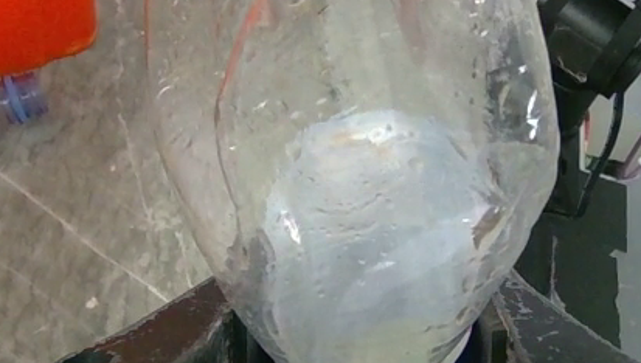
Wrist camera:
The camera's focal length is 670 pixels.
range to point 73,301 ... 422 mm
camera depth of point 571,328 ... 87 mm
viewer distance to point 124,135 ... 492 mm
